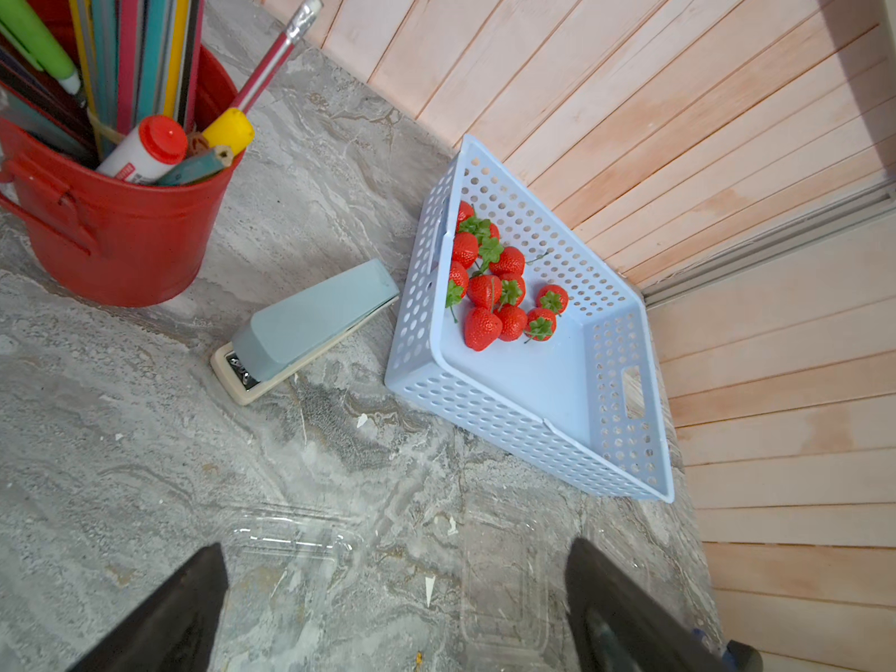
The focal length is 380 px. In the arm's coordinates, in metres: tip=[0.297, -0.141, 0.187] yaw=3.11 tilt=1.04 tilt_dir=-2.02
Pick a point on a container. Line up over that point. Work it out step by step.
Container: at (562, 400)
Spot straight below the gripper: (229, 543)
Offset right in the picture ≈ 0.365 m
Offset up in the picture ≈ 0.145 m
Picture right, in the arm's axes = (cos(yaw), sin(yaw)) = (cos(3.11), sin(3.11)) = (-1.000, 0.032)
Picture up, in the arm's axes = (-sin(yaw), cos(yaw)) = (-0.032, -1.000)
Move = offset right × picture right + offset up × picture up = 0.365 × (-1.000, 0.032) + 0.145 × (-0.032, -1.000) = (-0.370, -0.133) m
Goal = tip + move = (0.297, -0.141) + (-0.370, -0.133) = (-0.073, -0.274) m
Distance to move = √((-0.370)² + (-0.133)²) = 0.393 m
Lined up already (within 0.02 m)? 0.393 ≥ 0.02, so no
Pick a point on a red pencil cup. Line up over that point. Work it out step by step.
Red pencil cup: at (118, 236)
Spot straight below the gripper: (229, 543)
Offset right in the picture ≈ -0.088 m
Offset up in the picture ≈ 0.119 m
Picture right, in the arm's axes = (cos(yaw), sin(yaw)) = (cos(3.11), sin(3.11)) = (-1.000, 0.032)
Picture up, in the arm's axes = (-sin(yaw), cos(yaw)) = (-0.032, -1.000)
Move = offset right × picture right + offset up × picture up = -0.088 × (-1.000, 0.032) + 0.119 × (-0.032, -1.000) = (0.084, -0.122) m
Goal = tip + move = (0.297, -0.141) + (0.084, -0.122) = (0.381, -0.263) m
Distance to move = √(0.084² + (-0.122)²) = 0.148 m
Lined up already (within 0.02 m)? 0.148 ≥ 0.02, so no
